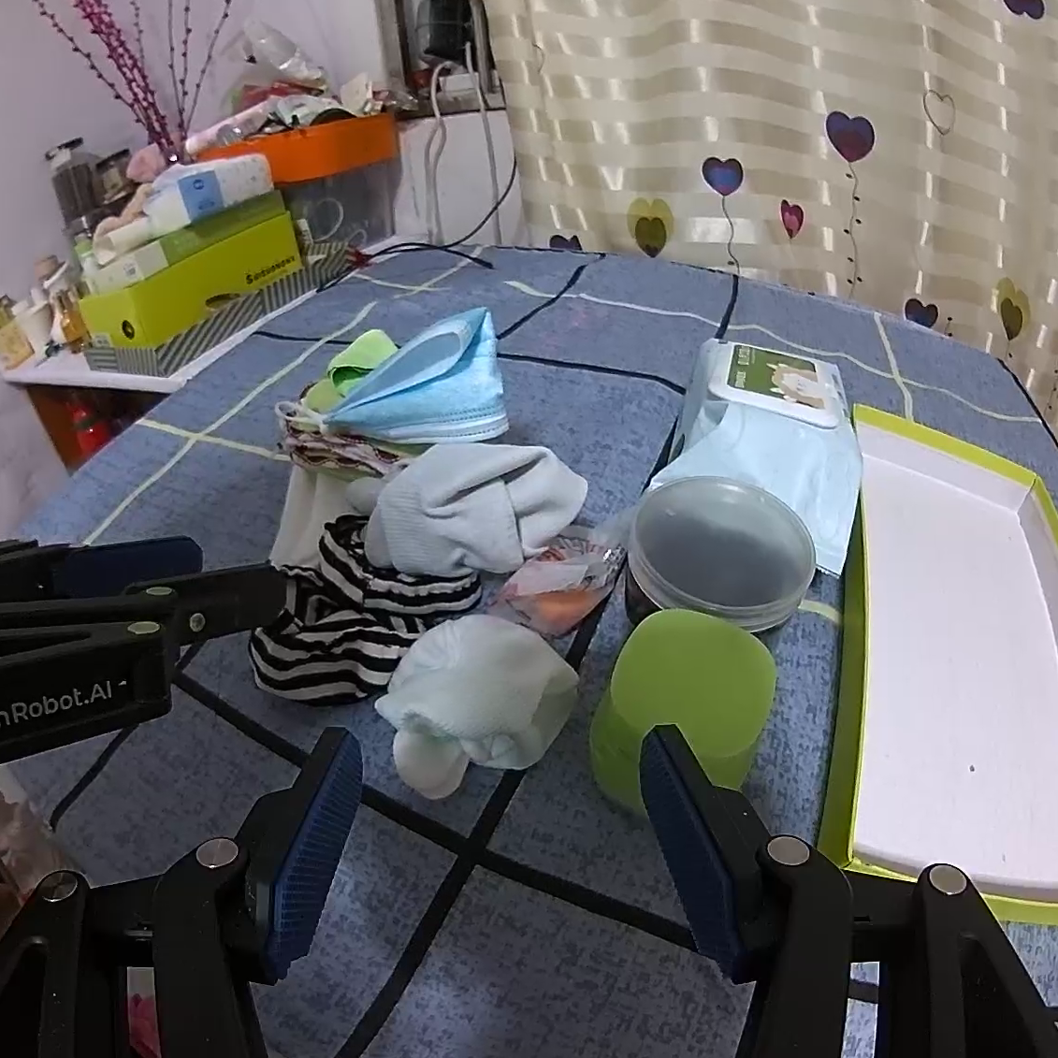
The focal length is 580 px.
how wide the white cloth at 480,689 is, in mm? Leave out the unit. 60
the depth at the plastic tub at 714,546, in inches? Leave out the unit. 7.7
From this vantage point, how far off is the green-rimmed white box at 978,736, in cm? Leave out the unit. 18.2
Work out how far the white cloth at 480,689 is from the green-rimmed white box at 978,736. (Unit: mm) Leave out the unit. 221
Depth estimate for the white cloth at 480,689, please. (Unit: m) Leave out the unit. 0.181
